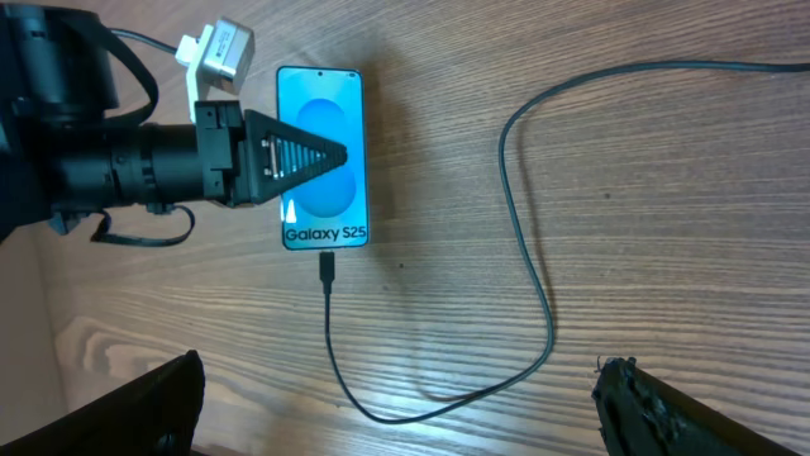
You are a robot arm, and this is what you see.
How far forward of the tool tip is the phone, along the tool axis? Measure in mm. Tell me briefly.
Roughly 268 mm.
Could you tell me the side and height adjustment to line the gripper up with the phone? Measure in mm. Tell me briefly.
Go 67 mm to the left and 32 mm up.
